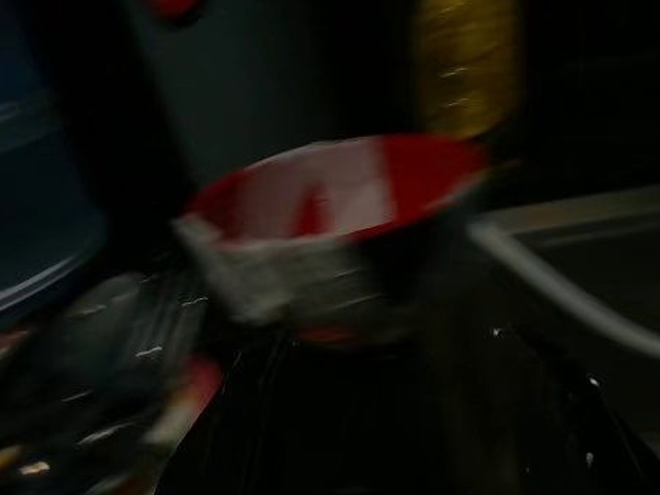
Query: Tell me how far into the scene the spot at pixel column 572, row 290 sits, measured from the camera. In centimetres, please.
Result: 38.5cm
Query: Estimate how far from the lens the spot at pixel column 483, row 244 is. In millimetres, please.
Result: 388mm
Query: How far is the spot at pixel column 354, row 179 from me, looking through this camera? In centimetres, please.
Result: 31.7cm
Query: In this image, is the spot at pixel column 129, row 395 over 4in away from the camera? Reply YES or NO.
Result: YES
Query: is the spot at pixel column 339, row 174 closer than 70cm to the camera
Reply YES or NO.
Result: YES
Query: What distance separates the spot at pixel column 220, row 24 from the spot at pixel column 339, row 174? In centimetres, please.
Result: 11.7cm
